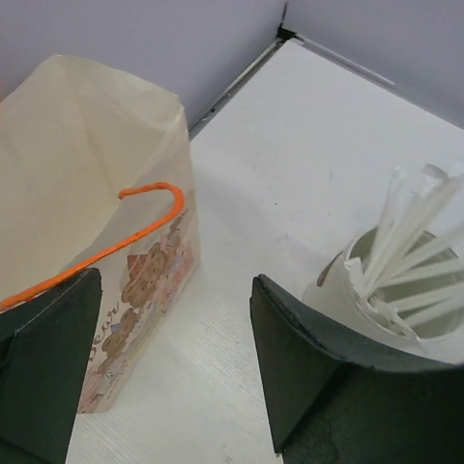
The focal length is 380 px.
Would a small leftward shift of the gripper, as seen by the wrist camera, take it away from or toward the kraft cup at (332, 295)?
Away from.
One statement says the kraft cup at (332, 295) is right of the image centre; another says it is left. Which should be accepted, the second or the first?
The first.
